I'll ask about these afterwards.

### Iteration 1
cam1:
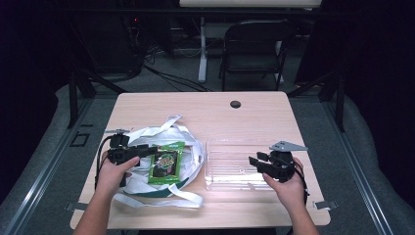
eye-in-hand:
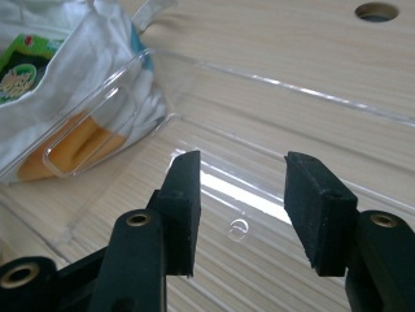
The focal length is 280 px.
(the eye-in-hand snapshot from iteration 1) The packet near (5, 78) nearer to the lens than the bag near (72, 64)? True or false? false
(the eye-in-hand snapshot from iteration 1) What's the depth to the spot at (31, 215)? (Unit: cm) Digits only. 25.6

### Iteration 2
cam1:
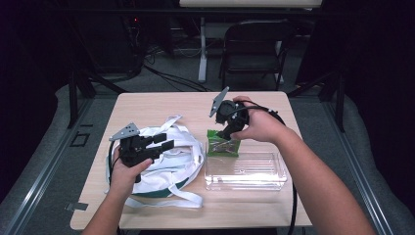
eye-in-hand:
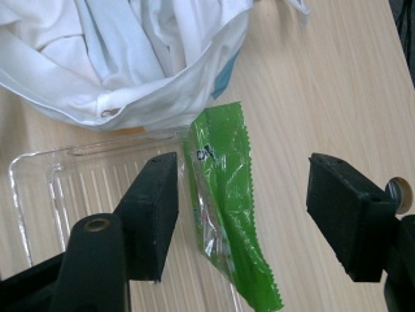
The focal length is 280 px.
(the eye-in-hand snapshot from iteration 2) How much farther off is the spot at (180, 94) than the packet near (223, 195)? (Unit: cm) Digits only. 5.0
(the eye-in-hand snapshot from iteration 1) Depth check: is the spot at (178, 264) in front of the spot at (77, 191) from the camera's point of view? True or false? true
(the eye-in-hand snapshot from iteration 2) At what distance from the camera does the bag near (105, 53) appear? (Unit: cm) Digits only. 27.3
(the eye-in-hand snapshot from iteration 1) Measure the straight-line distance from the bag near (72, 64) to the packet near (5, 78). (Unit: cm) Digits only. 14.4
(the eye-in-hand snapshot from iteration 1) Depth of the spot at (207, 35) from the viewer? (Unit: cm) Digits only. 37.6
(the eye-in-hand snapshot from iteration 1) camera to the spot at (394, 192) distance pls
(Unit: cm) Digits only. 20.2
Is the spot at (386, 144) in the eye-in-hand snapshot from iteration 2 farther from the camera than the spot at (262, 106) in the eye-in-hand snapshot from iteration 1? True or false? true
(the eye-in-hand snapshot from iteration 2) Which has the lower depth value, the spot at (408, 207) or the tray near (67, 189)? tray near (67, 189)
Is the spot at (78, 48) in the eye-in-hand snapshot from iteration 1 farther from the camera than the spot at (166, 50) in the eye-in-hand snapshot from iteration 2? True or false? false
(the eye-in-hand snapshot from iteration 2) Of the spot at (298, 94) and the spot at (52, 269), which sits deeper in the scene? spot at (298, 94)
